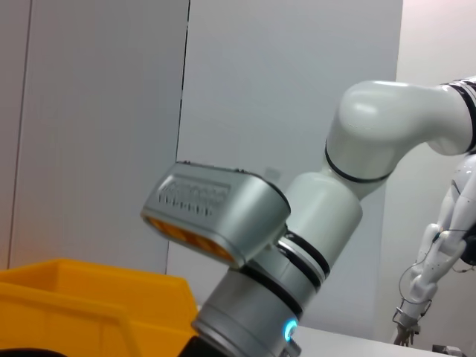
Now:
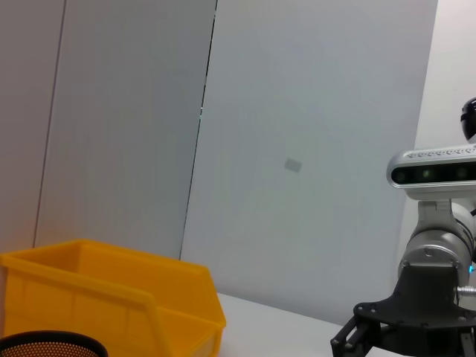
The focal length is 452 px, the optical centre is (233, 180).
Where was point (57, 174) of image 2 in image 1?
[29, 193]
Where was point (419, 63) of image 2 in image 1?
[388, 67]
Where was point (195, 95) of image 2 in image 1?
[172, 109]
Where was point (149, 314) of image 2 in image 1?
[123, 327]
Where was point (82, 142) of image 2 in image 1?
[54, 160]
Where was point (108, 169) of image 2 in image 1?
[84, 185]
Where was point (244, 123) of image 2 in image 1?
[221, 134]
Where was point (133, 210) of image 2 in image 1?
[112, 225]
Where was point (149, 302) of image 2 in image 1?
[122, 315]
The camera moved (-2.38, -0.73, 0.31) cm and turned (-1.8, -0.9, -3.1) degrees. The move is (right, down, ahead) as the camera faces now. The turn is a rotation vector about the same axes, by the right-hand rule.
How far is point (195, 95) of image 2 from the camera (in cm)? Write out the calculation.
In image 1: (172, 109)
Lens distortion: small
Corrected for the turn = (172, 109) rotated by (1.8, 0.9, 3.1) degrees = (183, 92)
Parallax in x = 183 - 195 = -12 px
Pixels from centre = 183 - 233 = -50 px
Depth = (focal length * move right - pixels from centre * move ahead) / parallax = (452 * (-2.38) - (-50) * 0.31) / (-12) = (-1075.76 - (-15.5)) / (-12) = -1060.26 / (-12) = 88.4 cm
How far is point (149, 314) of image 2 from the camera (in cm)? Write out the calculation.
In image 1: (123, 327)
Lens distortion: small
Corrected for the turn = (123, 327) rotated by (1.8, 0.9, 3.1) degrees = (124, 305)
Parallax in x = 124 - 149 = -25 px
Pixels from centre = 124 - 233 = -109 px
Depth = (focal length * move right - pixels from centre * move ahead) / parallax = (452 * (-2.38) - (-109) * 0.31) / (-25) = (-1075.76 - (-33.79)) / (-25) = -1041.97 / (-25) = 41.7 cm
